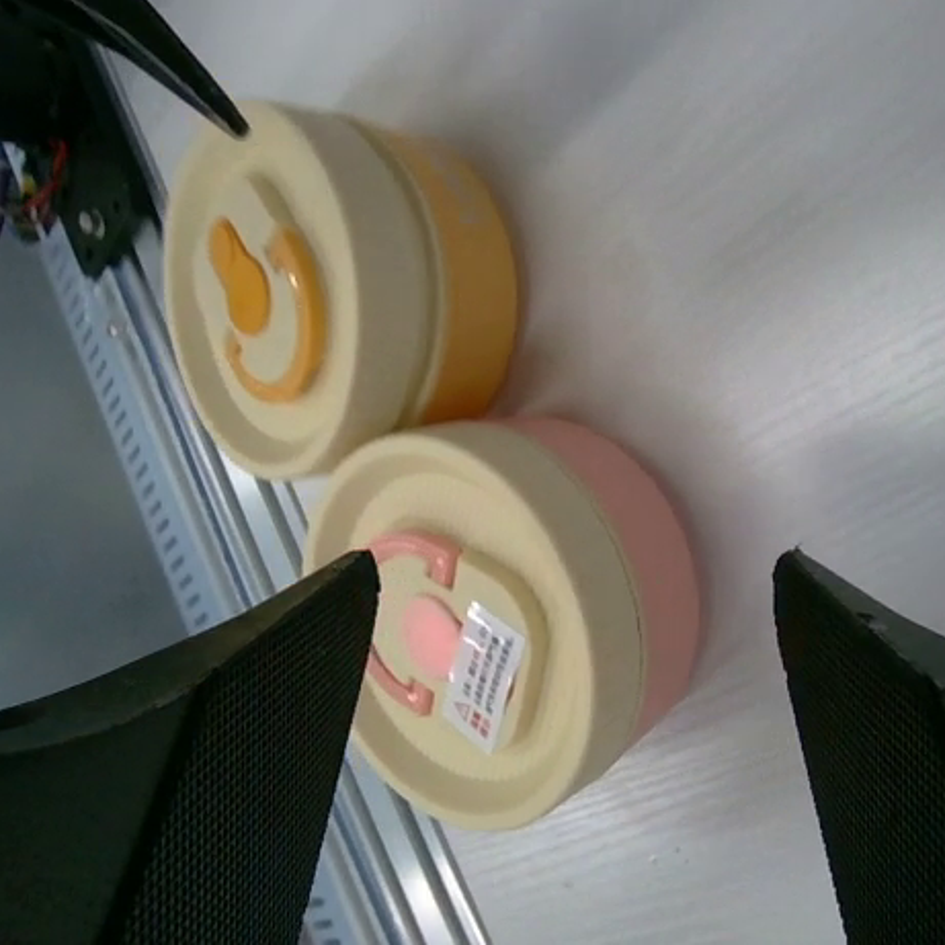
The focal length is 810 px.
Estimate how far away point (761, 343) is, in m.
0.224
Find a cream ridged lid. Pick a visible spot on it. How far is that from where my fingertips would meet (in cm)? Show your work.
Where the fingertips would meet: pixel (570, 569), depth ≈ 14.9 cm
Cream ridged lid: pixel (300, 359), depth ≈ 23.7 cm
Ahead = object depth - fingertip depth = 23.7 - 14.9 = 8.8 cm
Right of the fingertips ≈ -8.2 cm
Down from the fingertips ≈ -5.0 cm
Straight-line distance = √(ahead² + right² + down²) = √(8.8² + (-8.2)² + (-5.0)²) = 13.0 cm
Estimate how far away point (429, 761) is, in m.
0.242
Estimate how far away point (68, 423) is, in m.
0.482
